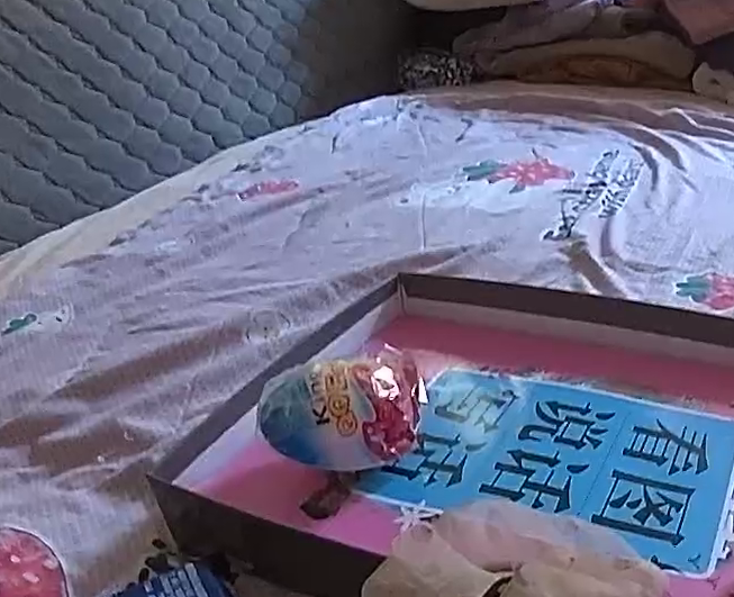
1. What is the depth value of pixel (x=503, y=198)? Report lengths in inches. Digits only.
24.8
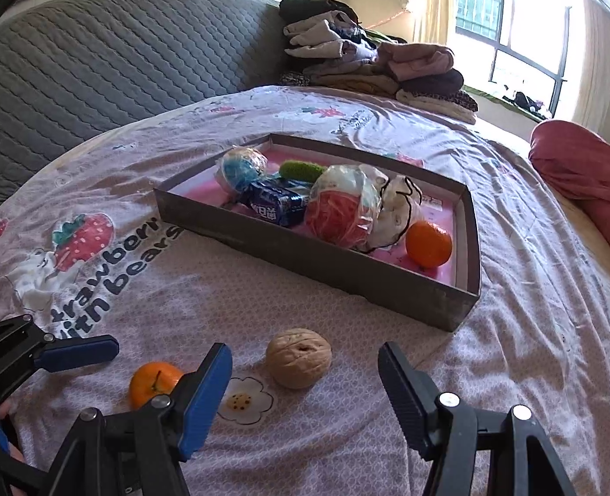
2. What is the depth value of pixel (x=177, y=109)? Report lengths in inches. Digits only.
28.5
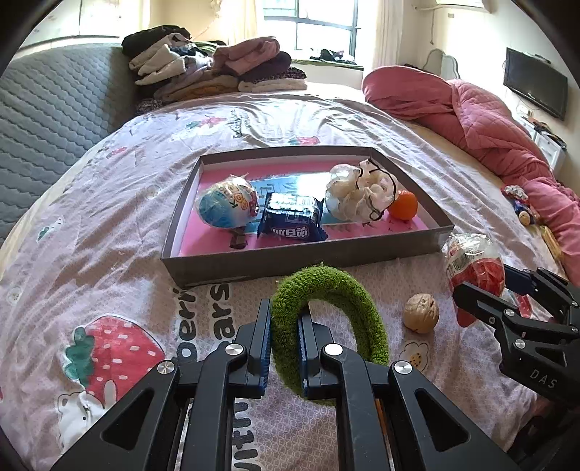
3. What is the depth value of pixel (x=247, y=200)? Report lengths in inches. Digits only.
8.3
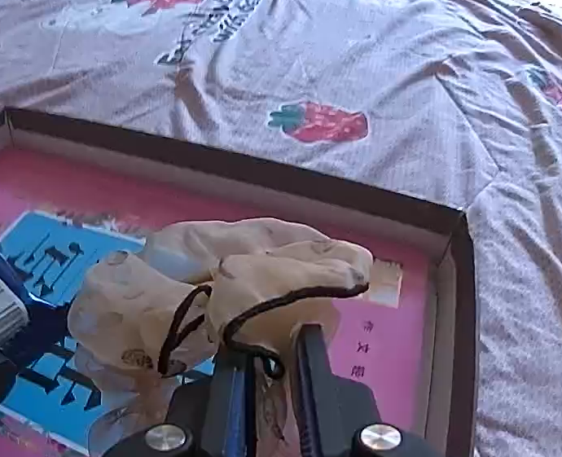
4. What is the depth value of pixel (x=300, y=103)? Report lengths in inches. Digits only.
15.0
